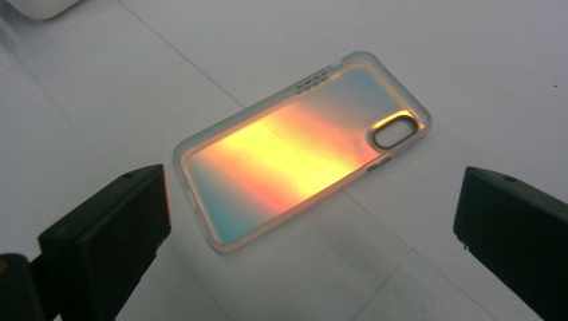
distant one of point (292, 297), point (52, 95) = Point (52, 95).
distant one of point (71, 63), point (374, 246) = Point (71, 63).
distant one of point (68, 39), point (198, 195) = Point (68, 39).
point (503, 142) camera range = 17.2 cm.
3D distance between point (374, 246) and point (68, 39) = 28.2 cm.
